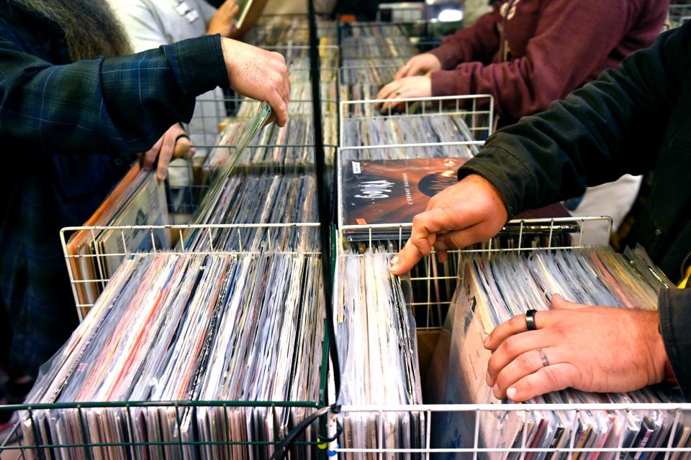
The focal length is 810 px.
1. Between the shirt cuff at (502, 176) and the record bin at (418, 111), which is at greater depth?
the record bin
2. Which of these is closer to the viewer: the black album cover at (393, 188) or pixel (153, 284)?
pixel (153, 284)
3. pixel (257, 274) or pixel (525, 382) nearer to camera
pixel (525, 382)
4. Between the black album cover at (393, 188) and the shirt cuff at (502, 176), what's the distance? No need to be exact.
around 25 cm
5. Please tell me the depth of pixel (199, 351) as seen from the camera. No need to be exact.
around 108 cm
